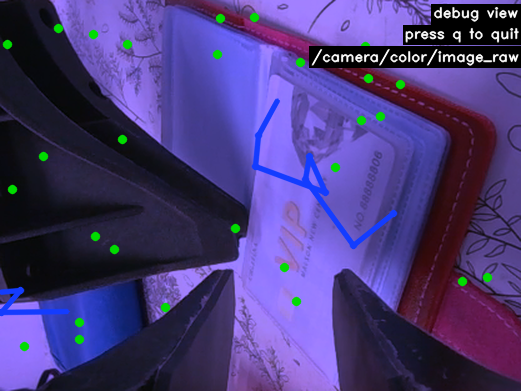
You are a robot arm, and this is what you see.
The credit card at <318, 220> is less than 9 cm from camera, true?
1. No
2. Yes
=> 1
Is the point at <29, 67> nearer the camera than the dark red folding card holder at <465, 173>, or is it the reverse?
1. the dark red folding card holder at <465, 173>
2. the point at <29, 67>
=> 1
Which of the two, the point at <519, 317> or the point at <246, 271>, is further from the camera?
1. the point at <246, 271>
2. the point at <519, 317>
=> 1
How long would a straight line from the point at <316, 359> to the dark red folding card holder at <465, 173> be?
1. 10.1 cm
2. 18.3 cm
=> 1
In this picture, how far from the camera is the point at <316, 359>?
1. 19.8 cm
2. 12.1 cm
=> 1
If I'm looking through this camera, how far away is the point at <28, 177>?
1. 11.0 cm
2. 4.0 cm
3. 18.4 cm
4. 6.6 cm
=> 3
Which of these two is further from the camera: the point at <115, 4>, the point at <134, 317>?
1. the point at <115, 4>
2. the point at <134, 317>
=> 2
